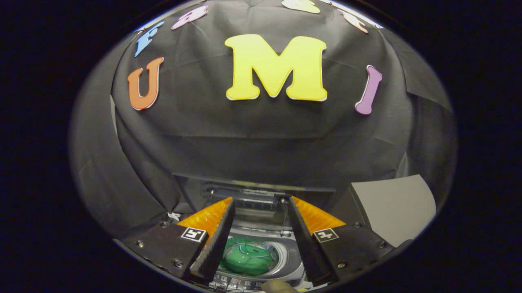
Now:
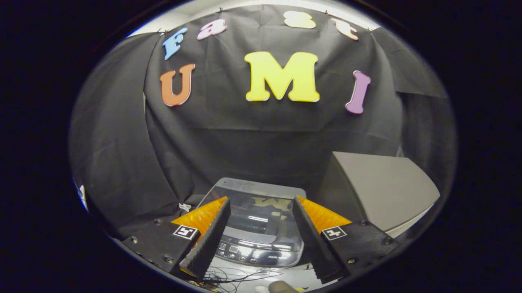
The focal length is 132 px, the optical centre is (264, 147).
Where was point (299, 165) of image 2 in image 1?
[295, 175]
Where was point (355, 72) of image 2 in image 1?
[368, 67]
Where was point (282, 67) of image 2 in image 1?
[278, 54]
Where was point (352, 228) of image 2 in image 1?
on the gripper
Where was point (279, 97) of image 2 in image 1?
[273, 94]
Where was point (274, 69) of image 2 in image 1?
[266, 56]
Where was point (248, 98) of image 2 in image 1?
[229, 96]
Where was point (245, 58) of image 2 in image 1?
[226, 43]
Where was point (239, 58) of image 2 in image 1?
[218, 43]
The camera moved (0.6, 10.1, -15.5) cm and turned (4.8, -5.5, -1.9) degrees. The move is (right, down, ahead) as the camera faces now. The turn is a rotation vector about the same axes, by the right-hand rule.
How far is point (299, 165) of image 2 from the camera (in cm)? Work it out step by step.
In image 1: (295, 175)
Lens distortion: too large to triangulate
Estimated depth ≈ 75.9 cm
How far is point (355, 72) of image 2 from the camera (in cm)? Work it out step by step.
In image 1: (368, 67)
Lens distortion: too large to triangulate
Estimated depth ≈ 46.2 cm
